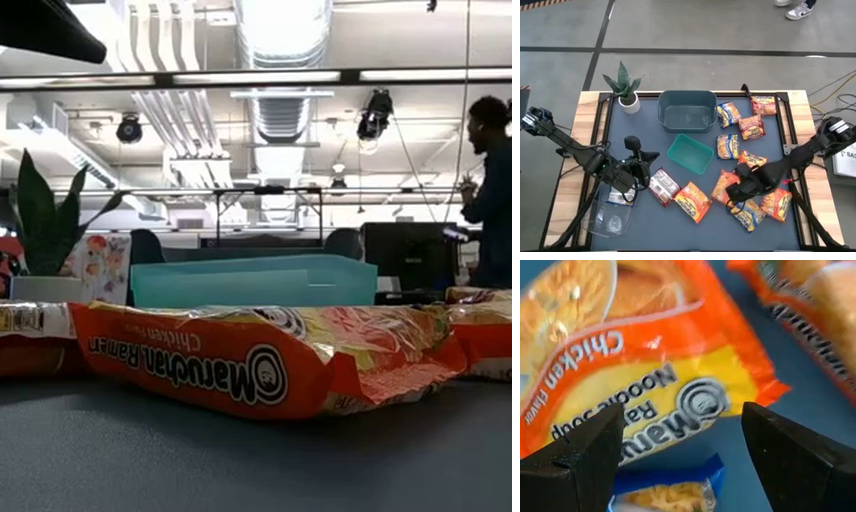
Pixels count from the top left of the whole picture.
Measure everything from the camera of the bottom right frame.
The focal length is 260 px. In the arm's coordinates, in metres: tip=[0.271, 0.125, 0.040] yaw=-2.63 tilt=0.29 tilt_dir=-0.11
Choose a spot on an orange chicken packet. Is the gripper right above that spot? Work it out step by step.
Orange chicken packet: at (630, 360)
Where the gripper would land: (691, 410)
Gap right in the picture ≈ -0.027 m
Gap up in the picture ≈ 0.021 m
Picture right, in the arm's axes = (cos(yaw), sin(yaw)) = (cos(-2.63), sin(-2.63)) = (-0.872, -0.490)
Picture up, in the arm's axes = (-sin(yaw), cos(yaw)) = (0.490, -0.872)
Move = gap right * picture right + gap up * picture up = -0.027 * (-0.872, -0.490) + 0.021 * (0.490, -0.872) = (0.034, -0.005) m
New position = tip + move = (0.271, 0.125) + (0.034, -0.005) = (0.305, 0.120) m
Distance to move = sqrt(0.034^2 + (-0.005)^2) = 0.034 m
Lined up (within 0.02 m)? 0.034 >= 0.02, so no
